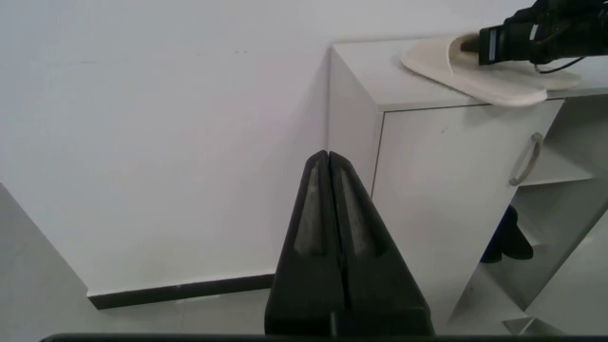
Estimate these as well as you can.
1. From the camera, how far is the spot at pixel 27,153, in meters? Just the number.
0.627
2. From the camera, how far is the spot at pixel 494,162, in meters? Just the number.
0.435
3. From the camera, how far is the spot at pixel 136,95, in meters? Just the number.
0.582
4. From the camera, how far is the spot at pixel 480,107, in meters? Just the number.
0.379
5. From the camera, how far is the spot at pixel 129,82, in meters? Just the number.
0.566
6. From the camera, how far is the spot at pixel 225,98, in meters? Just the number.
0.609
